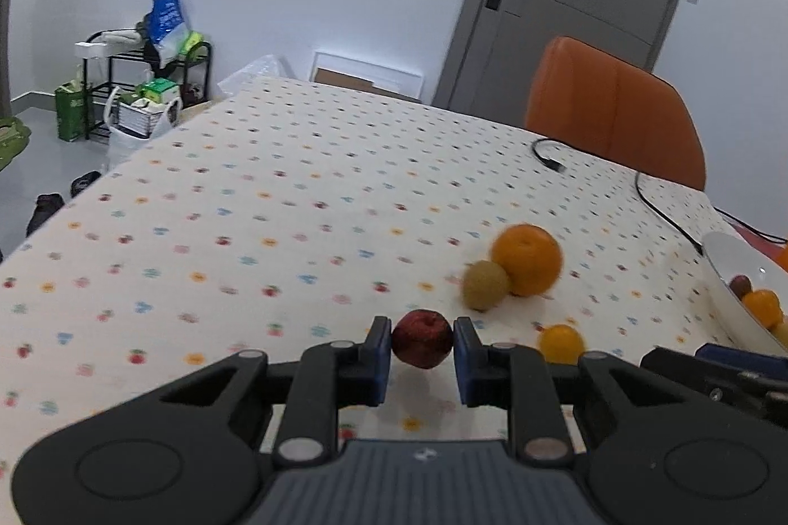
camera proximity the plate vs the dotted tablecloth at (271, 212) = dotted tablecloth
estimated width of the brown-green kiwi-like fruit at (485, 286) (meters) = 0.026
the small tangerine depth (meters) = 0.186
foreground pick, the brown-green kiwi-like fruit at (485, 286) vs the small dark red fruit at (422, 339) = small dark red fruit
